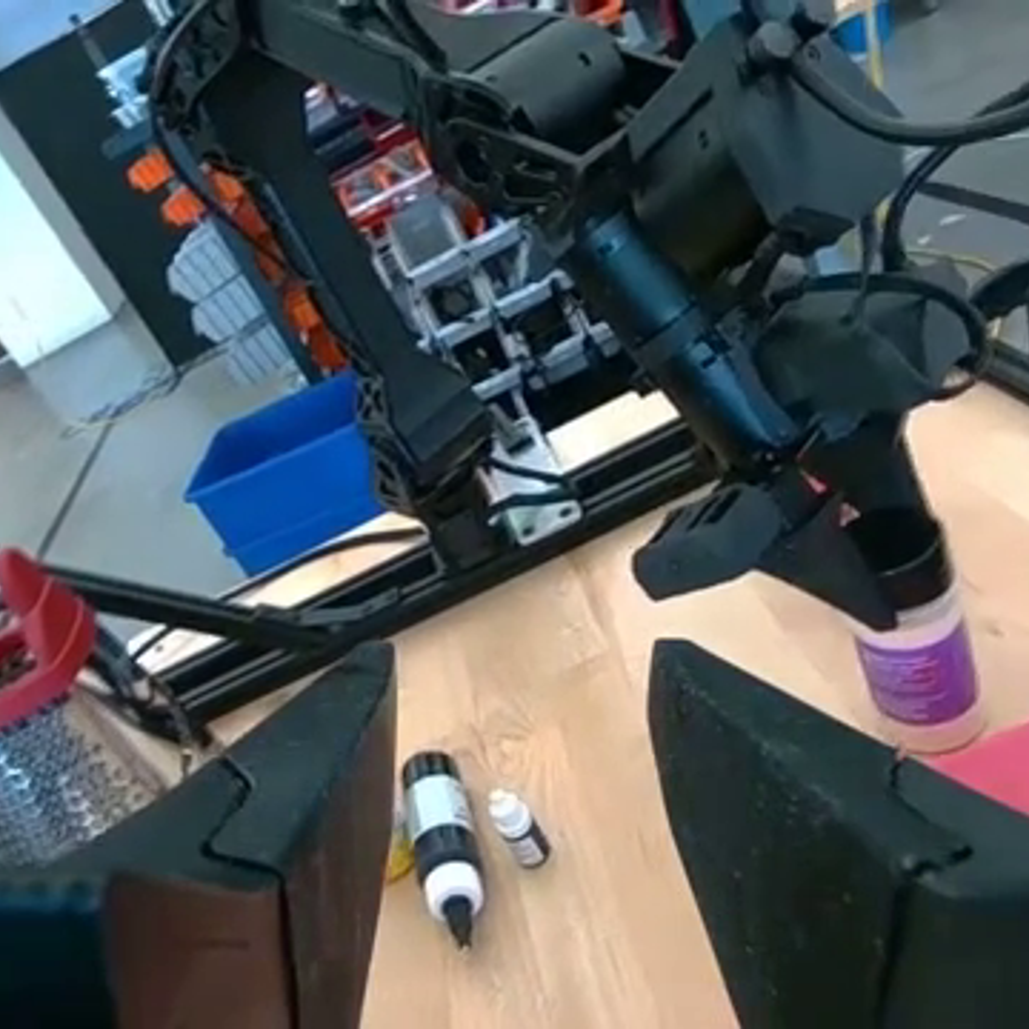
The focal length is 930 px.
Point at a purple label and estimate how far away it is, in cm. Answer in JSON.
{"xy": [924, 675], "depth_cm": 39.7}
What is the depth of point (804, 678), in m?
0.49
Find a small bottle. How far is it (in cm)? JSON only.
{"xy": [513, 818], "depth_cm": 46.0}
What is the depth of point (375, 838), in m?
0.09
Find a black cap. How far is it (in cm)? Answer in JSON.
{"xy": [461, 916], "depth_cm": 44.6}
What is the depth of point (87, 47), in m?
4.18
